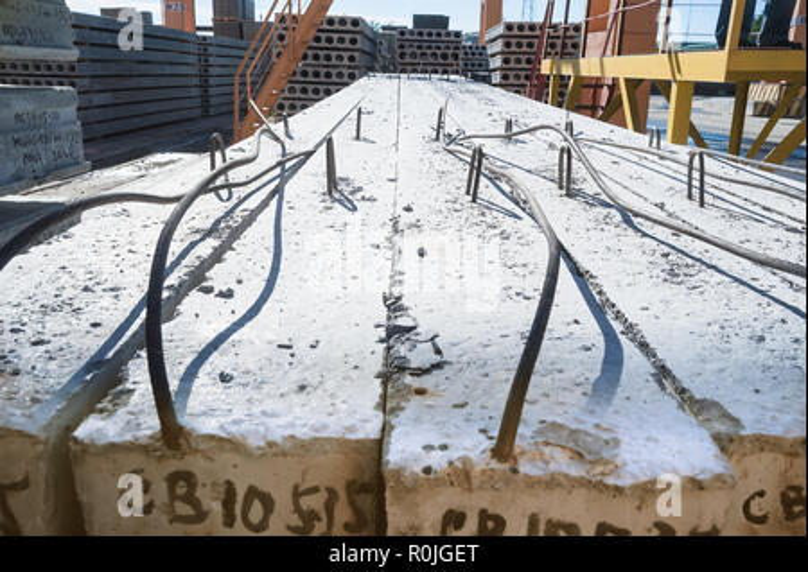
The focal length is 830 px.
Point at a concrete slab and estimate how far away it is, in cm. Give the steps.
Pixel: (478, 363)
Edges: (403, 97), (611, 531)
Apparent span = sqrt((611 - 403)^2 + (531 - 97)^2) = 481 px
Actual span: about 100.0 cm
Depth = focal length * actual span / apparent span = 830 * 100.0 / 481 = 172.6 cm
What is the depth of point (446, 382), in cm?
175.5
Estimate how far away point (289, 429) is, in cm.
167.3
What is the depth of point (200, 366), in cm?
177.5
